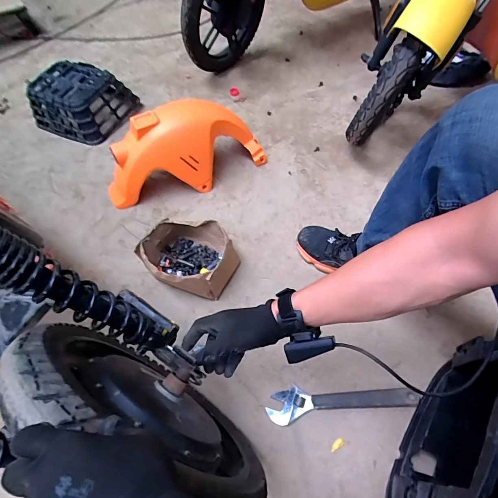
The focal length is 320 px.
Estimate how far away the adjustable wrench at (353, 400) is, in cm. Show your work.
Opposite edges: (268, 417), (419, 394)
Physical span across the line of sight ≈ 29.8 cm
Apparent span = sqrt((419 - 268)^2 + (417 - 394)^2) = 153 px
Distance = focal length * physical span / apparent span = 320 * 29.8 / 153 = 62.3 cm
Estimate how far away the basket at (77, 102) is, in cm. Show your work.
Opposite edges: (29, 104), (142, 104)
Physical span across the line of sight ≈ 39.3 cm
Apparent span = 142 - 29 = 113 px
Distance = focal length * physical span / apparent span = 320 * 39.3 / 113 = 111.3 cm
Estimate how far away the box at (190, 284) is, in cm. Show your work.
Opposite edges: (134, 253), (237, 253)
Physical span across the line of sight ≈ 25.0 cm
Apparent span = 237 - 134 = 103 px
Distance = focal length * physical span / apparent span = 320 * 25.0 / 103 = 77.7 cm
